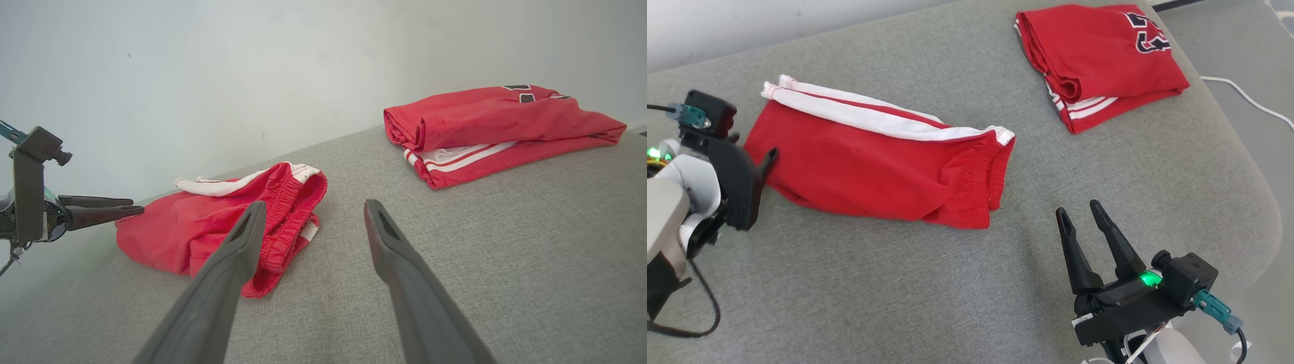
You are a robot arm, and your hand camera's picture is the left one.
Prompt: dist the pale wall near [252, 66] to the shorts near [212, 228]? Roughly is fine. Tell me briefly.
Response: 0.42 metres or so.

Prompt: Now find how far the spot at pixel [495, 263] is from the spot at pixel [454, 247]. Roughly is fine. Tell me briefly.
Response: 0.03 metres

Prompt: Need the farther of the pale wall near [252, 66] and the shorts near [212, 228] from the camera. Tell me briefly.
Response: Probably the pale wall.

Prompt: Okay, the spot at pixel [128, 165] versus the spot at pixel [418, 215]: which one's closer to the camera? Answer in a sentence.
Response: Pretty sure it's the spot at pixel [418, 215].

